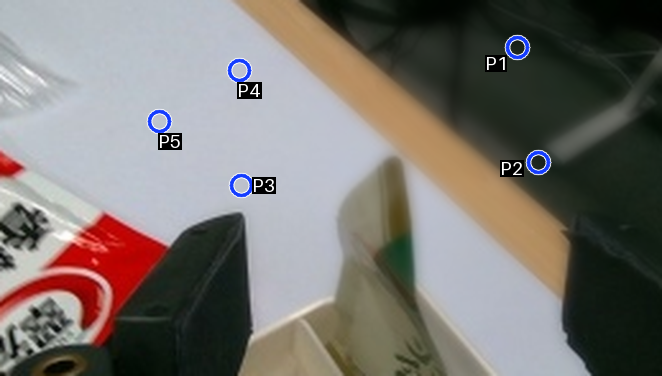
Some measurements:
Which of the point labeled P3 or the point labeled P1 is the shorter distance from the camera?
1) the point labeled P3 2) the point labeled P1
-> 1
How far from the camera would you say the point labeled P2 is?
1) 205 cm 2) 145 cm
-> 2
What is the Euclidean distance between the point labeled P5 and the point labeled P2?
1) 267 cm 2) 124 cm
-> 2
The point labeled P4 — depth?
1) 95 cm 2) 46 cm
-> 2
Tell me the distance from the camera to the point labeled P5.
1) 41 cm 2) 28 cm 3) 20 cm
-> 1
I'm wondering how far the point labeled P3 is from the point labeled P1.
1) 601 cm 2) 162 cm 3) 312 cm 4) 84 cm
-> 2
